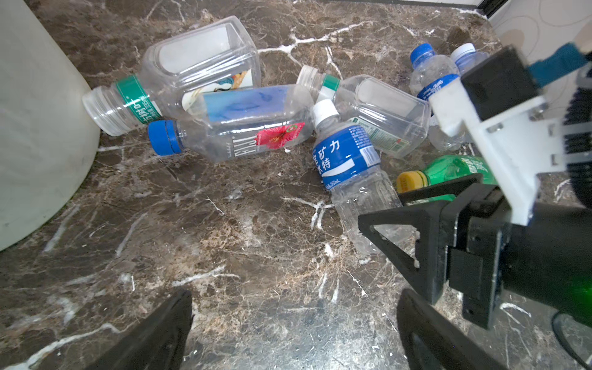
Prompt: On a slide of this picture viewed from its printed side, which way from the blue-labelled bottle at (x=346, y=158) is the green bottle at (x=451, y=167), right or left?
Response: Right.

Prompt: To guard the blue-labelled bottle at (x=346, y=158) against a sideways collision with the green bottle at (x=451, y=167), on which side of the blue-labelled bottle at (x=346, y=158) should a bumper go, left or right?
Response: Right.

